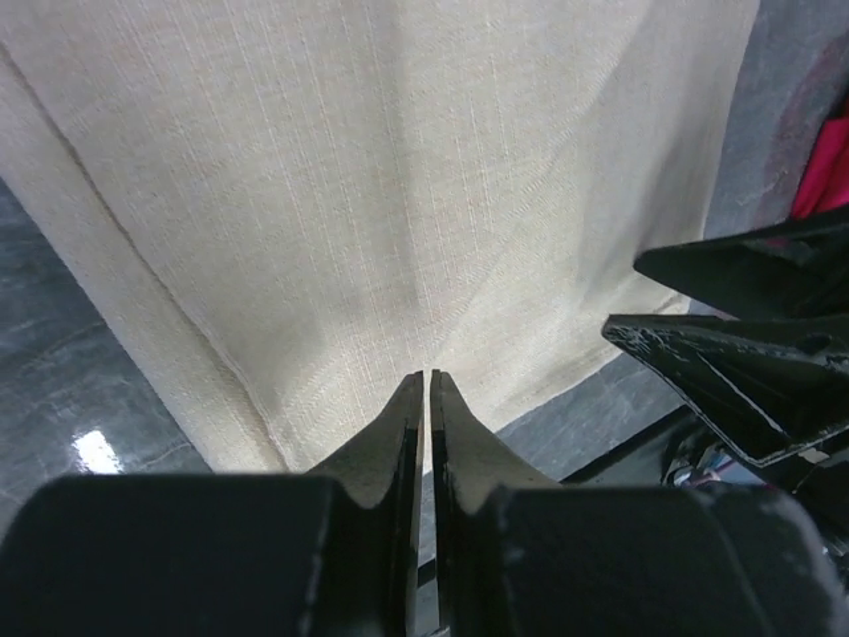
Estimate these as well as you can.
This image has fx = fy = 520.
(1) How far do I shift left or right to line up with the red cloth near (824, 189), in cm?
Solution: Right by 24.0 centimeters
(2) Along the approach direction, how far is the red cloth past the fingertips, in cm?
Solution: Approximately 17.9 centimeters
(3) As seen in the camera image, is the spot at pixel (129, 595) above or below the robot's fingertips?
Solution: Below
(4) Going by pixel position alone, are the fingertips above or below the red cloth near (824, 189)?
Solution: Below
